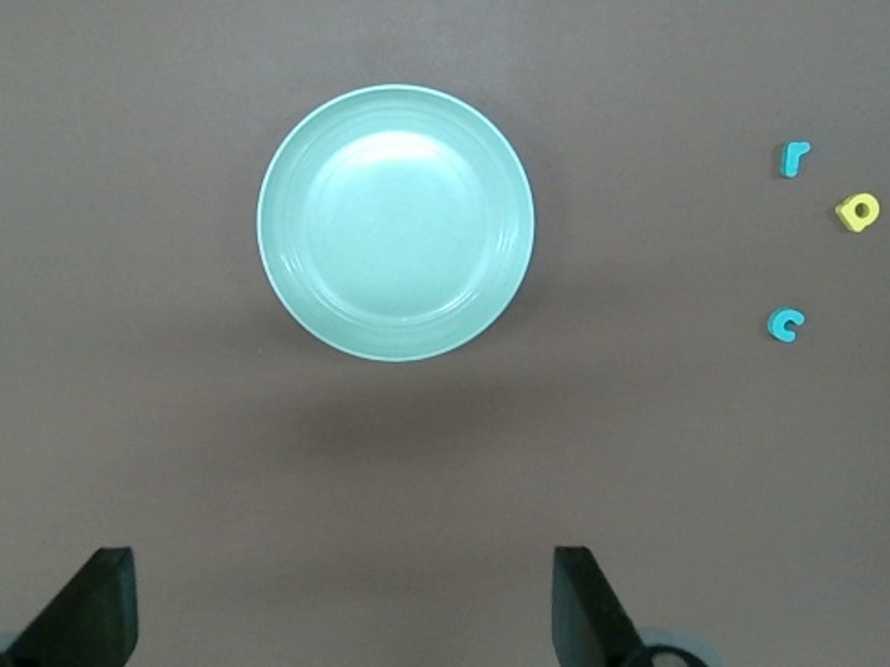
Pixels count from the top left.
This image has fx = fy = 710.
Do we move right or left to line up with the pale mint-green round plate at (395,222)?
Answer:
That's right.
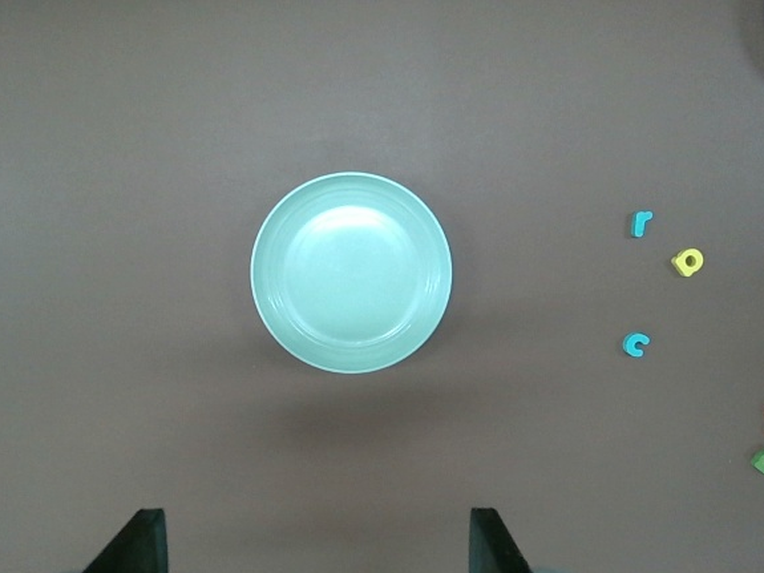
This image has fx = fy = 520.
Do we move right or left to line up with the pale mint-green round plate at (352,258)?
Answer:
That's right.
